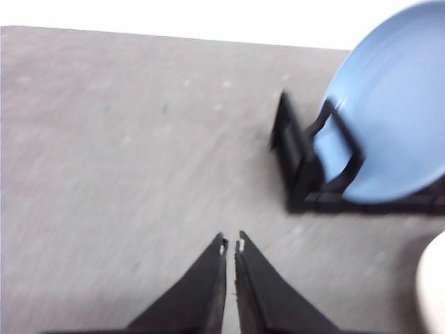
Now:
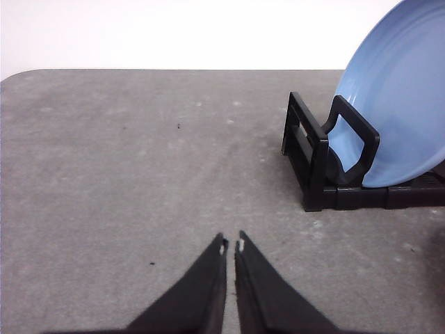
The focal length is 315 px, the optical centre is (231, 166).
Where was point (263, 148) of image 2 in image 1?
[250, 140]
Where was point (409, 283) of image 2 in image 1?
[378, 295]
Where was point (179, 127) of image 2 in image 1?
[165, 110]
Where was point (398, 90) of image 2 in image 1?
[390, 97]
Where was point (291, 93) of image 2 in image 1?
[284, 91]
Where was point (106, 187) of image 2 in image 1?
[90, 178]
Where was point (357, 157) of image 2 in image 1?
[343, 165]
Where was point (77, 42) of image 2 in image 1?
out of view
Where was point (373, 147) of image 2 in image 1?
[359, 160]
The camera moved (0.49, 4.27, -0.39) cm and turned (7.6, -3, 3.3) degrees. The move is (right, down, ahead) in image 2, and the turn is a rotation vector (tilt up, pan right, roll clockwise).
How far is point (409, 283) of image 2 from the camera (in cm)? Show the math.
In image 1: (378, 295)
Lens distortion: small
Corrected for the turn = (378, 295) rotated by (-7.6, 3, -3.3) degrees = (419, 341)
Disparity in y = 341 - 283 = 58 px
Pixels from centre = 341 - 166 = 175 px
Depth = (focal length * move down - pixels from centre * move ahead) / disparity = (315 * 4.27 - 175 * (-0.39)) / 58 = (1345.05 - (-68.25)) / 58 = 1413.3 / 58 = 24.4 cm
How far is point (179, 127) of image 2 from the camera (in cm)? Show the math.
In image 1: (165, 110)
Lens distortion: small
Corrected for the turn = (165, 110) rotated by (-7.6, 3, -3.3) degrees = (181, 156)
Disparity in y = 156 - 127 = 29 px
Pixels from centre = 156 - 166 = -10 px
Depth = (focal length * move down - pixels from centre * move ahead) / disparity = (315 * 4.27 - (-10) * (-0.39)) / 29 = (1345.05 - 3.9) / 29 = 1341.15 / 29 = 46.2 cm
